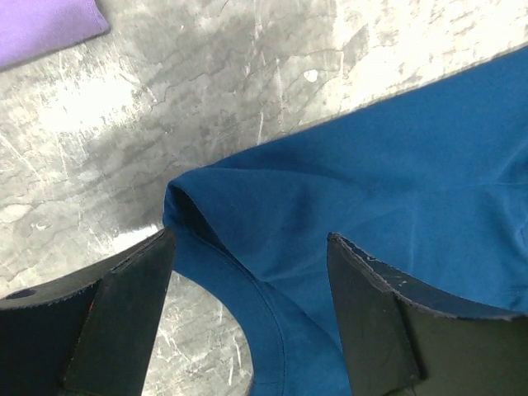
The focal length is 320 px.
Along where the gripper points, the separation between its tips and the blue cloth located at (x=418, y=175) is 0.07 meters.
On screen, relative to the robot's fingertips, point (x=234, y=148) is higher.
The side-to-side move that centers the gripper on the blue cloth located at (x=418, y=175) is 0.11 meters to the right.
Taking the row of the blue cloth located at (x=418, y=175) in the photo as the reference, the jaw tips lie below it.
